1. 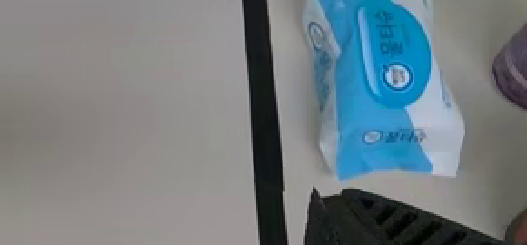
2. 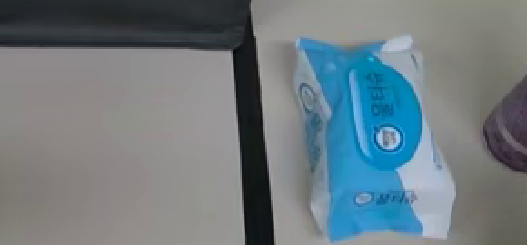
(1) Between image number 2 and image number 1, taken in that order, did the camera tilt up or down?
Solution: Down
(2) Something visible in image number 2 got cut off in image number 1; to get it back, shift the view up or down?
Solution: Up
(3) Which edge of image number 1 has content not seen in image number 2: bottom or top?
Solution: Bottom
